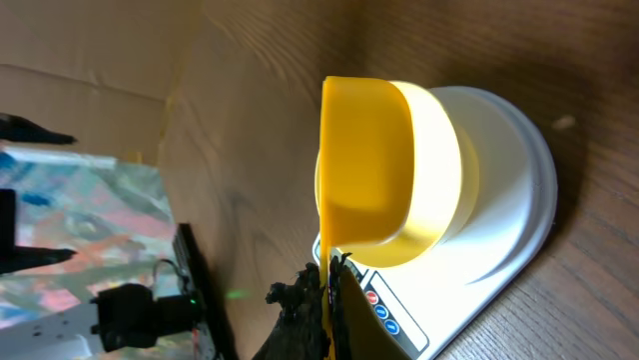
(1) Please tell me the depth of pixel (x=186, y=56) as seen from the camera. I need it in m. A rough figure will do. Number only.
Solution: 0.83
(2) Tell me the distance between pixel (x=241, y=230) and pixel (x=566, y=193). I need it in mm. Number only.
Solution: 423
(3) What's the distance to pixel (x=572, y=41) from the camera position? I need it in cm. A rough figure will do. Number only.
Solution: 20
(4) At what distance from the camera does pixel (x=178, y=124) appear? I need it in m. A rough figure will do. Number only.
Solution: 0.83
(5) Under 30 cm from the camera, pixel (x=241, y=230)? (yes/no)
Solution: no
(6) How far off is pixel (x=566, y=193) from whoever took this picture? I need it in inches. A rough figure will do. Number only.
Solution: 8
